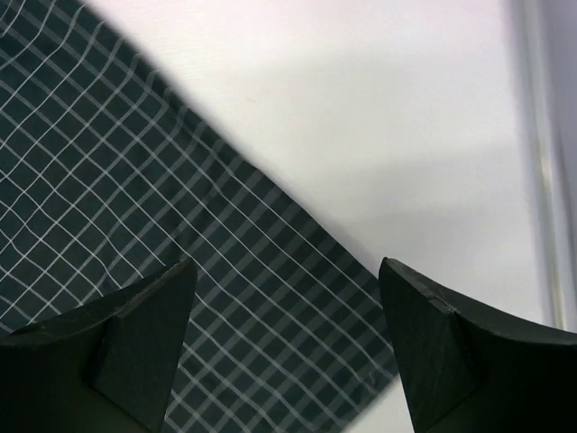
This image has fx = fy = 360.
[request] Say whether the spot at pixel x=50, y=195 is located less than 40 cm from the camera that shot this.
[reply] Yes.
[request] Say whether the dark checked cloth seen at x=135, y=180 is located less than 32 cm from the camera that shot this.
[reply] Yes.
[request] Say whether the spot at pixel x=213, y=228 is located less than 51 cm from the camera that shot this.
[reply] Yes.
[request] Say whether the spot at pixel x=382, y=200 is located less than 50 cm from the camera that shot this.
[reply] Yes.
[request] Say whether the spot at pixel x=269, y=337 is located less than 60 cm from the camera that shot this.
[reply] Yes.
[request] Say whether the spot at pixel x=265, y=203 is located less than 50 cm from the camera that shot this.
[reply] Yes.
